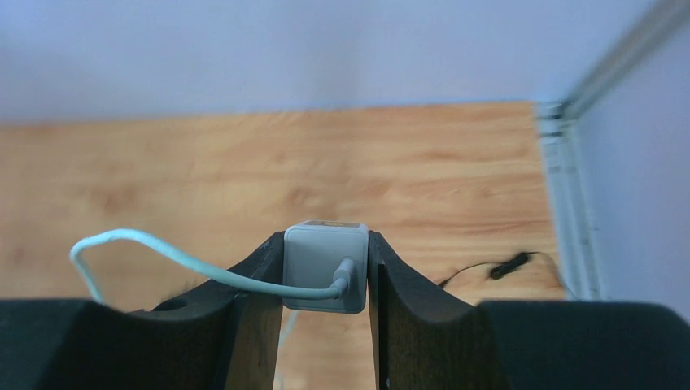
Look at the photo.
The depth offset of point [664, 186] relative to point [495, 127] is -0.134 meters.
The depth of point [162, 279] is 0.522 meters.
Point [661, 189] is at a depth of 0.410 meters.
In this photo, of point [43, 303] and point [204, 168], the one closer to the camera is point [43, 303].
